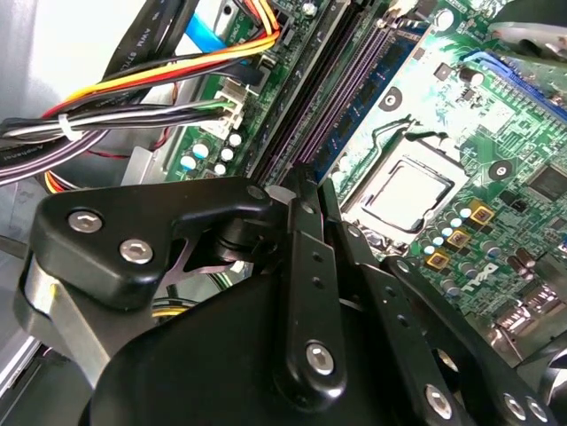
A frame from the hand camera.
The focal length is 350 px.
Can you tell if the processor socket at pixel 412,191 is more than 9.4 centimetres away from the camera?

Yes

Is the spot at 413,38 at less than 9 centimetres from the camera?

No

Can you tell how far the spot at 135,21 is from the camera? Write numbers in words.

Ten centimetres

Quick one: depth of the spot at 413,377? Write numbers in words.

Seven centimetres

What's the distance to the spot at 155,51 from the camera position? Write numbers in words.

Eleven centimetres

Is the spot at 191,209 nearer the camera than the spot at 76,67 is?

Yes

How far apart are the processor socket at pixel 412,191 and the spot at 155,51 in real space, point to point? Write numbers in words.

Fourteen centimetres

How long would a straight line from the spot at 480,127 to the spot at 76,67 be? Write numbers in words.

Twenty-one centimetres

